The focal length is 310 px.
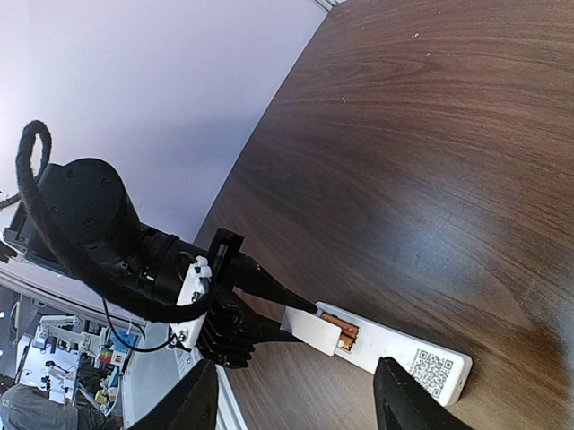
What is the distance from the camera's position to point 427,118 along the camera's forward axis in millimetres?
275

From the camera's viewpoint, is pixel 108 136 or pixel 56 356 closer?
pixel 108 136

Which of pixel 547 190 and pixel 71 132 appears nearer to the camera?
pixel 547 190

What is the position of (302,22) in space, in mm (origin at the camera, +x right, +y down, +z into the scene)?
(28, -478, 662)

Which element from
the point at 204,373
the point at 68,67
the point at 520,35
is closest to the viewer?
the point at 204,373

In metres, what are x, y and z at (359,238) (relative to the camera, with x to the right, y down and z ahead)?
(0.066, 0.025, 0.289)

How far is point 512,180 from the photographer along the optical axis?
18.4 cm

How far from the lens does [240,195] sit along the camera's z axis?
0.562 meters

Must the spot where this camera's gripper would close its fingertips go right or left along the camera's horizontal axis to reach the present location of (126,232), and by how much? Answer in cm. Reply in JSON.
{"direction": "left", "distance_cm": 10.9}

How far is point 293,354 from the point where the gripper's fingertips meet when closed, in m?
0.222

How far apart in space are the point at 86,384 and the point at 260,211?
3.653 metres

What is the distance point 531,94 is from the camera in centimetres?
18.6

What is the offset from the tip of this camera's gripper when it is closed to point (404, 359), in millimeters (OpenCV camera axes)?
(75, 45, 88)

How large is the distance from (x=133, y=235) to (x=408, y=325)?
0.698 ft

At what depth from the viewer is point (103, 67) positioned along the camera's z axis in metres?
0.514

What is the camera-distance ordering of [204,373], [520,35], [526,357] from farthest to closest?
[520,35] → [526,357] → [204,373]

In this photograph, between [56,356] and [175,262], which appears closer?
[175,262]

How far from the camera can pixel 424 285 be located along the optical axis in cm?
21.5

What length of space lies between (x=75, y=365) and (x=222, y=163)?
12.305ft

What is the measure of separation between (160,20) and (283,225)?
53.3 cm

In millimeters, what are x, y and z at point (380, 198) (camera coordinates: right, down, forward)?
(87, -14, 288)

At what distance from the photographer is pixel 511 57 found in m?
0.209

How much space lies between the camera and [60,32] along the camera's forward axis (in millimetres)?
441

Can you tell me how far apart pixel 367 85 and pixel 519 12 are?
225mm

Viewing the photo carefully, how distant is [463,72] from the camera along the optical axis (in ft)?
0.834

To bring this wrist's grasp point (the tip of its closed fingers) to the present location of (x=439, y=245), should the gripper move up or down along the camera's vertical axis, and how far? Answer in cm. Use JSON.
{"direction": "up", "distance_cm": 2.9}

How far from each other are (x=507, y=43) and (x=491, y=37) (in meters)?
0.025
